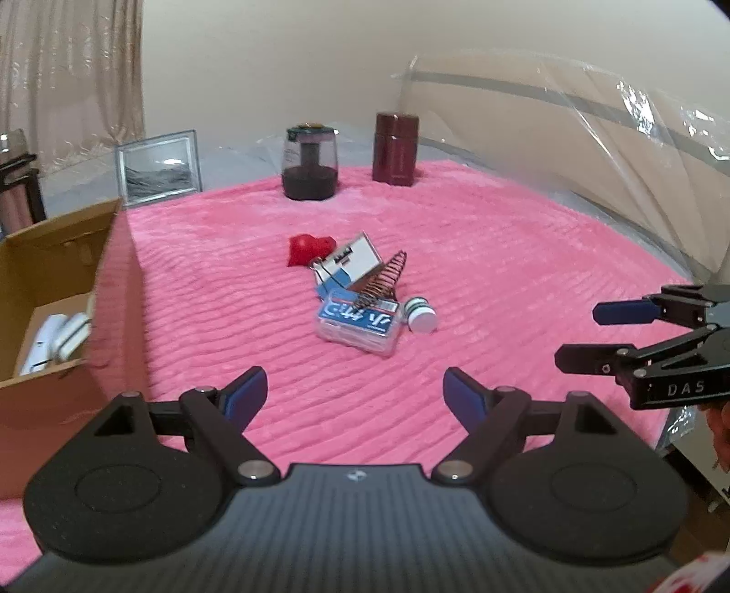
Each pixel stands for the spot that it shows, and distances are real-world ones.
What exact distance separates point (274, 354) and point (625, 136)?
1.16 m

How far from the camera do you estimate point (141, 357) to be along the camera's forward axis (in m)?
0.29

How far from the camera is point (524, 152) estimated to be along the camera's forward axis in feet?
3.57

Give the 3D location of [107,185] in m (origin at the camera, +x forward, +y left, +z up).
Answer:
(0.831, 0.785, 0.326)

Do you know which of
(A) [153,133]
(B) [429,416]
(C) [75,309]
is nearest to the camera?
(B) [429,416]

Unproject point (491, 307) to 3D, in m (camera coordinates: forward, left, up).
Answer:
(0.411, -0.171, -0.023)

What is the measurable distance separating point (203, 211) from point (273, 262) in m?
0.26

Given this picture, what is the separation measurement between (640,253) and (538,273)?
16.06 inches

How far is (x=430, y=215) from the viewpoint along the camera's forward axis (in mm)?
640

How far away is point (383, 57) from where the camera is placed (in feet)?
4.51

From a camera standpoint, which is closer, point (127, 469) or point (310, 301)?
point (127, 469)

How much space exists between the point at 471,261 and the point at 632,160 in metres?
0.81

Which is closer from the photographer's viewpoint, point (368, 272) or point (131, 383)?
point (131, 383)

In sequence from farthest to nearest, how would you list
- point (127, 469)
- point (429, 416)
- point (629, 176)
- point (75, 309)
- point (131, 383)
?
point (629, 176) > point (75, 309) > point (429, 416) > point (131, 383) > point (127, 469)

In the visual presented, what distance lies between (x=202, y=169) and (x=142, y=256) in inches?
22.90

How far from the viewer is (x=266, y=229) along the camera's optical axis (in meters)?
0.56

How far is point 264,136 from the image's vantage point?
1306 millimetres

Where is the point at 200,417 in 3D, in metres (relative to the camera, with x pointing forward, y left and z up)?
(0.081, 0.042, -0.035)

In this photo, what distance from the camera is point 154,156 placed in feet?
2.24

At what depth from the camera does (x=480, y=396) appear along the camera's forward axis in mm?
110

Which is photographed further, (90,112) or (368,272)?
(90,112)

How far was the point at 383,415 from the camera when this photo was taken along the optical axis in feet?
0.91

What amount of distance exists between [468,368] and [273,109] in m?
1.34
